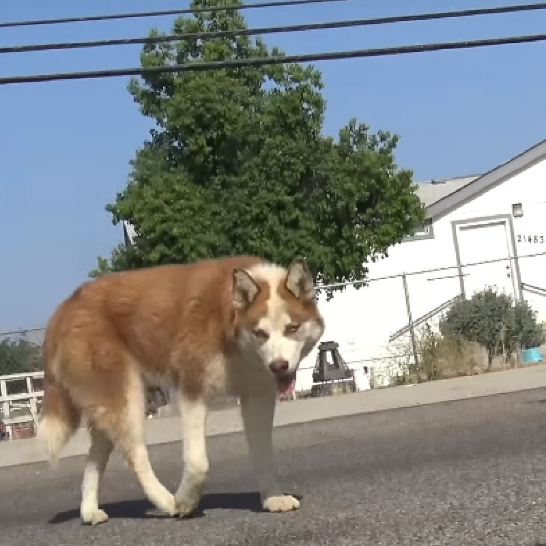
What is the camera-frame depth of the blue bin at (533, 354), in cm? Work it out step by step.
Edge pixels: (521, 357), (545, 353)
Physical size parallel to the image plane ≈ 43.0 cm
Apparent size = √((545 − 521)² + (357 − 353)²) = 24 px
Focal length ≈ 1100 px
Depth = focal length × physical size / apparent size = 1100 × 43.0 / 24 = 1970.8 cm
